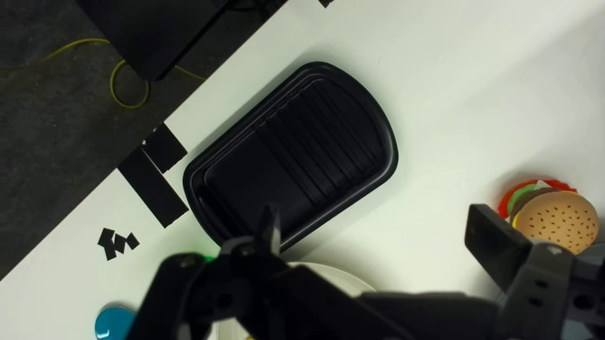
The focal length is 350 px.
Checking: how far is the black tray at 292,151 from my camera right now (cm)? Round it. 41 centimetres.
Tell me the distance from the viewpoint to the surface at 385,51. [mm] 371 millimetres.
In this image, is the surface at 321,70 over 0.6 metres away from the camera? No.
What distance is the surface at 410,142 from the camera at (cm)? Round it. 39 centimetres.
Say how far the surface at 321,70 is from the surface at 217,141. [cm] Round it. 14 centimetres.
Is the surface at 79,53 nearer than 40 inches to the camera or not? No.
